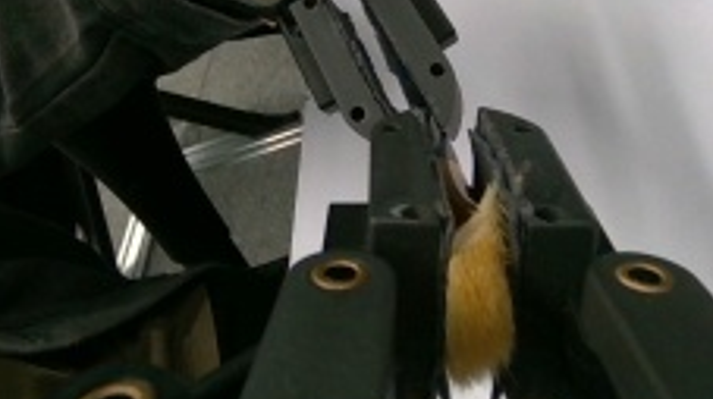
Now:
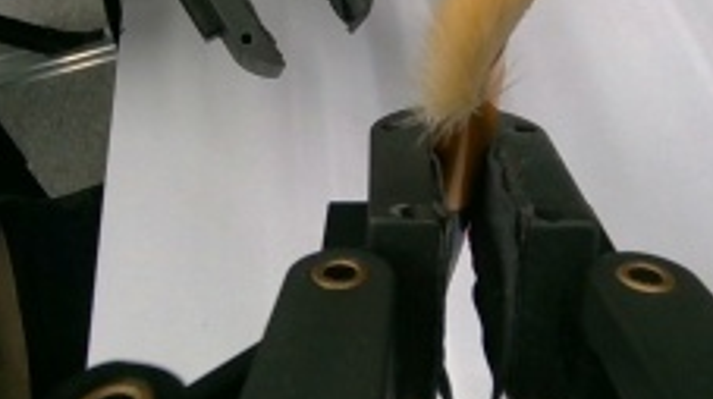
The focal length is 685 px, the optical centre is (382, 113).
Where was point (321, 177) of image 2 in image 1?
hidden
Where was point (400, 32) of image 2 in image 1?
[585, 79]
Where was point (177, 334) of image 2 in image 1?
hidden
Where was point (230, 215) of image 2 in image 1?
hidden
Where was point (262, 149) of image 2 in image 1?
hidden
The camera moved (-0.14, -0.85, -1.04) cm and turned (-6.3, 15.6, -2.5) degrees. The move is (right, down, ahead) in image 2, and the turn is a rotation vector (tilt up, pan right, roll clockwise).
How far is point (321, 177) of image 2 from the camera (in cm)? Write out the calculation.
In image 1: hidden, so can't triangulate
Depth ≈ 27.1 cm
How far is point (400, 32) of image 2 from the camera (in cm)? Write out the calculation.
In image 1: (585, 79)
Lens distortion: small
Corrected for the turn = (585, 79) rotated by (6.3, -15.6, 2.5) degrees = (397, 10)
Shift in y = 10 − 32 = -22 px
Pixels from centre = 10 − 113 = -103 px
Depth = (focal length × move down − pixels from centre × move ahead) ÷ shift = (685 × (-0.85) − (-103) × (-1.04)) ÷ (-22) = (-582.25 − 107.12) ÷ (-22) = -689.37 ÷ (-22) = 31.3 cm
